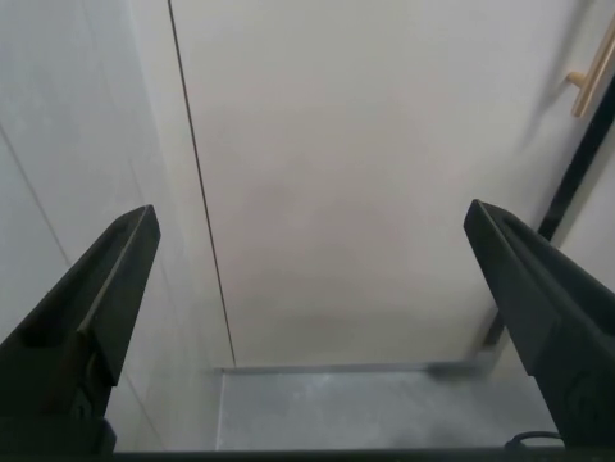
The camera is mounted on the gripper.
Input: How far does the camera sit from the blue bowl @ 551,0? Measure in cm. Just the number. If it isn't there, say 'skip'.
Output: skip
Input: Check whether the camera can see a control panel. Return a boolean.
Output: false
Input: Give a pixel on a plain white cabinet panel, and its distance along the optical axis in cm. If it isn't there, say 'skip'.
Output: 360,193, 50.3cm
